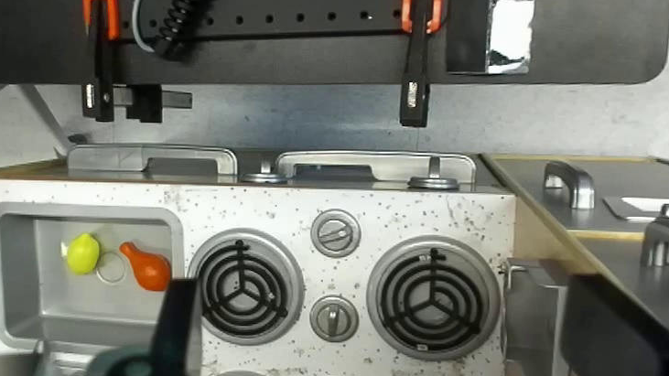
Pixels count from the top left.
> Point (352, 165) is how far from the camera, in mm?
Point (352, 165) sits about 798 millimetres away.
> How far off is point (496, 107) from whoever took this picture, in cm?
Approximately 121.3 centimetres.
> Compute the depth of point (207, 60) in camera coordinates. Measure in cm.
I'd estimate 56.8 centimetres.
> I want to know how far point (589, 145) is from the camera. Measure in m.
1.186 metres.
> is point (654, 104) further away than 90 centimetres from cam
Yes.
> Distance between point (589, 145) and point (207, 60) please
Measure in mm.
Looks like 819 millimetres.
